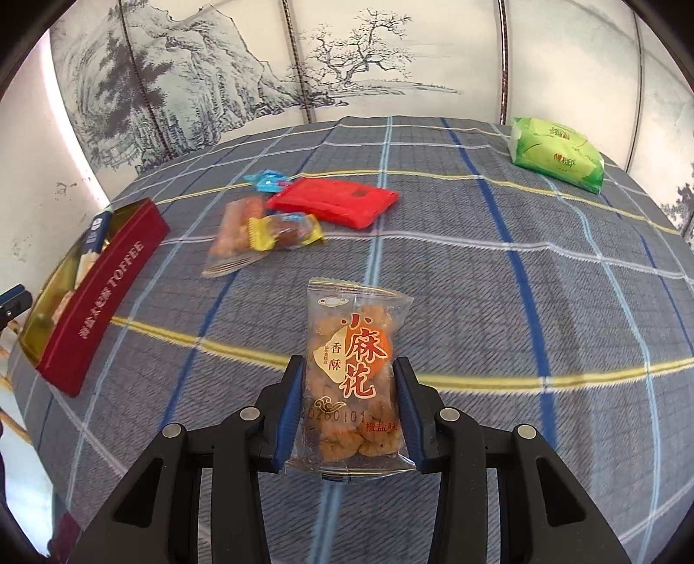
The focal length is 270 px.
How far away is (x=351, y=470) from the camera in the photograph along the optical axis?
0.299ft

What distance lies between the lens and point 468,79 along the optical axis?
0.419 m

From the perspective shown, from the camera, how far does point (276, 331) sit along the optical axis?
0.155 meters

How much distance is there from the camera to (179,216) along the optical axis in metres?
0.291

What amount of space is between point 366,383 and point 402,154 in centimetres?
29.9

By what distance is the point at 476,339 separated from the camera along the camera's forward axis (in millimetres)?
133

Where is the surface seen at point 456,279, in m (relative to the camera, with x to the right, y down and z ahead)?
(0.070, -0.010, 0.162)

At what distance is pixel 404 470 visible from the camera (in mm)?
95

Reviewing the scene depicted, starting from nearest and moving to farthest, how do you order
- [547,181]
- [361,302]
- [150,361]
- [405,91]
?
1. [361,302]
2. [150,361]
3. [547,181]
4. [405,91]

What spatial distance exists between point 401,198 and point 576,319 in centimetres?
17.7

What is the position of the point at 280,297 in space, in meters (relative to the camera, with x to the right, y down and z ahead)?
(-0.045, 0.002, 0.173)

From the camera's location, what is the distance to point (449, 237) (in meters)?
0.188

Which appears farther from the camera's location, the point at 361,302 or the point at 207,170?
the point at 207,170

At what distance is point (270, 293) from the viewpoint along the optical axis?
0.176 meters

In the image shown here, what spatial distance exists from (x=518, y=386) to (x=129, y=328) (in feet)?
0.947

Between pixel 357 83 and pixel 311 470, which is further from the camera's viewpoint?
pixel 357 83

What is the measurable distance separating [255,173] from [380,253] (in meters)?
0.251

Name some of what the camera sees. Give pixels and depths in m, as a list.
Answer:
- red packet [334, 202]: 0.217 m
- yellow-wrapped candy [284, 232]: 0.188 m
- plaid tablecloth [521, 304]: 0.141 m
- small blue candy [267, 181]: 0.244 m
- green pack [558, 154]: 0.216 m
